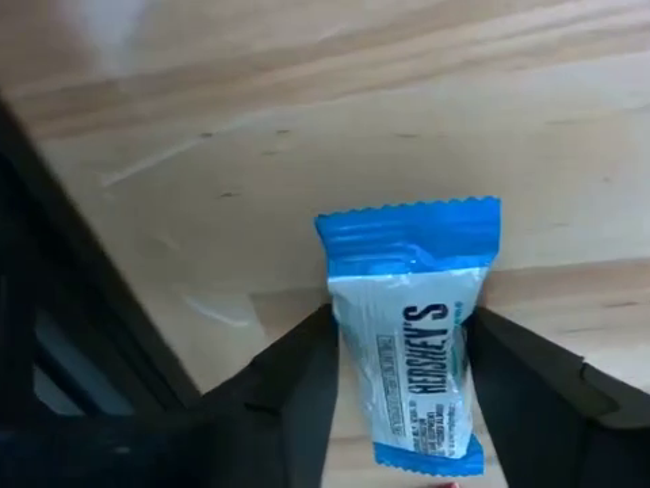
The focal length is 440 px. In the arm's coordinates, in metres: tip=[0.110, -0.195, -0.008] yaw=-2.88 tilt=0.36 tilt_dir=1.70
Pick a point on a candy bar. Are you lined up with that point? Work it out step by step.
Candy bar: at (410, 344)
Spot straight below the gripper: (406, 324)
Error right in the picture ≈ 0.001 m
Error up in the picture ≈ 0.006 m, ignoring height (the point only appears below the landing spot because of the viewpoint)
Picture right, in the arm's axes = (cos(yaw), sin(yaw)) = (cos(-2.88), sin(-2.88)) = (-0.966, -0.259)
Picture up, in the arm's axes = (-sin(yaw), cos(yaw)) = (0.259, -0.966)
Move = error right × picture right + error up × picture up = 0.001 × (-0.966, -0.259) + 0.006 × (0.259, -0.966) = (0.001, -0.006) m
Target = tip + move = (0.110, -0.195) + (0.001, -0.006) = (0.111, -0.201) m
Distance to move = √(0.001² + (-0.006)²) = 0.006 m
Lined up (within 0.02 m)? 0.006 < 0.02, so yes
